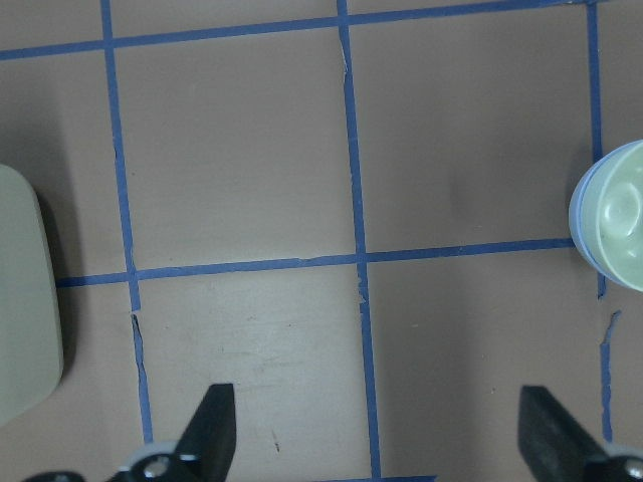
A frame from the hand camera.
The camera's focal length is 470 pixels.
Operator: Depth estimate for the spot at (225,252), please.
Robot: About 481 mm
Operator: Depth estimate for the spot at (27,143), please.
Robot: About 483 mm
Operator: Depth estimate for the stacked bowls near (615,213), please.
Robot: About 441 mm
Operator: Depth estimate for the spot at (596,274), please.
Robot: About 467 mm
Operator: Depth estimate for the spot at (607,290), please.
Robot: About 467 mm
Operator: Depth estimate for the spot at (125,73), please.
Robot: About 474 mm
